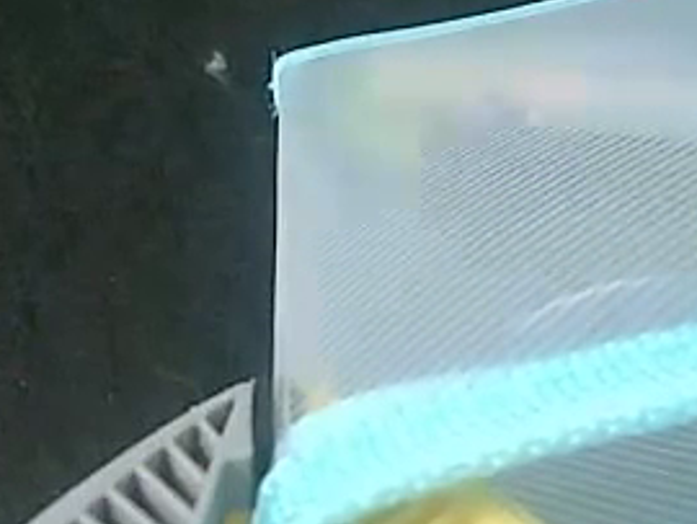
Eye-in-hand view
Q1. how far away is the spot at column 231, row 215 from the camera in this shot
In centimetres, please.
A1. Maybe 23.6 centimetres.

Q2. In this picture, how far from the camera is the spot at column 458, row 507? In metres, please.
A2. The camera is 0.108 metres from the spot at column 458, row 507.

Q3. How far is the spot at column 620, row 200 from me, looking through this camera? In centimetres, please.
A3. 19.8 centimetres or so.

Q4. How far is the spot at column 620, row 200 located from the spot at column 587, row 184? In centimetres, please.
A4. roughly 0.6 centimetres

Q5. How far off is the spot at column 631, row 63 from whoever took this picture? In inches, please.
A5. Its depth is about 8.1 inches.

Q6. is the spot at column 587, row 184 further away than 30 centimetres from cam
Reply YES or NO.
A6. NO

